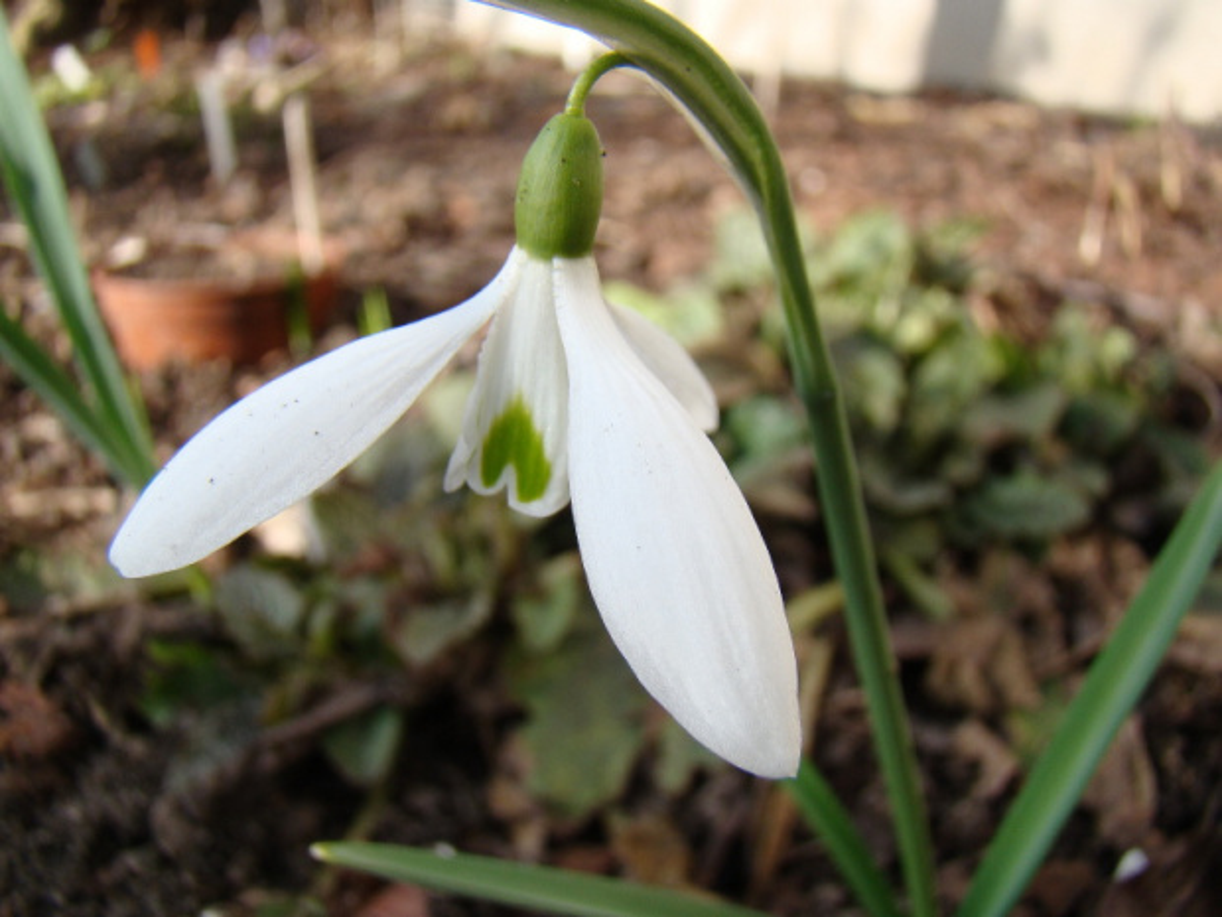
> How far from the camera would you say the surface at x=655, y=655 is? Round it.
2 inches
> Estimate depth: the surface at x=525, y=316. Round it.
3 inches
